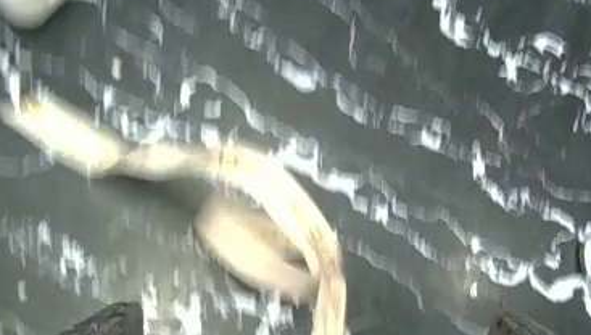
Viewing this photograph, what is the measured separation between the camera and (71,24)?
477 millimetres

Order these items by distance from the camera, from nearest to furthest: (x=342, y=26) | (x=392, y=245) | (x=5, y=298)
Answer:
(x=5, y=298) < (x=392, y=245) < (x=342, y=26)

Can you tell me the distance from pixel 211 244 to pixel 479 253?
18.2 cm

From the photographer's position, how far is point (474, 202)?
48.4 centimetres

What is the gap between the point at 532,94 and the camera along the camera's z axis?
0.516 m

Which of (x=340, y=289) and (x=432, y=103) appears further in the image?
(x=432, y=103)

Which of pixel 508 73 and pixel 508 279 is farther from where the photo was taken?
pixel 508 73

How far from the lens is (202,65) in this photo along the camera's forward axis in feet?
1.586

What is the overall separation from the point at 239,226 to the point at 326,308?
0.077m

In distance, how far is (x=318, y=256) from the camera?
1.483 feet

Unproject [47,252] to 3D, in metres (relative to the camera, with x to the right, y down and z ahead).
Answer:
(-0.152, 0.053, 0.431)

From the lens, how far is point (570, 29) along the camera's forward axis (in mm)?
538

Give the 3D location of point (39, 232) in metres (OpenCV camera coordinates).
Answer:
(-0.158, 0.041, 0.434)

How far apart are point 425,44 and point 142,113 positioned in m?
0.208

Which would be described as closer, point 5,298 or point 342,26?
point 5,298

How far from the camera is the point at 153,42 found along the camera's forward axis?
48.3 centimetres

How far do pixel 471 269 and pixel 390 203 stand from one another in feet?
0.234

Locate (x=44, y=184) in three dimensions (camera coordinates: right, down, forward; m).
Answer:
(-0.157, 0.011, 0.443)

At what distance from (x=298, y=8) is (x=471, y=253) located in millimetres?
210

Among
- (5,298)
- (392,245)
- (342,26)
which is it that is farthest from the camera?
(342,26)

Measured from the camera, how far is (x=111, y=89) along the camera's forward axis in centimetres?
46.8

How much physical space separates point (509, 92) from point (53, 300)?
0.346m

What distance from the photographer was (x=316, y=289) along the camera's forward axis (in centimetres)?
44.7
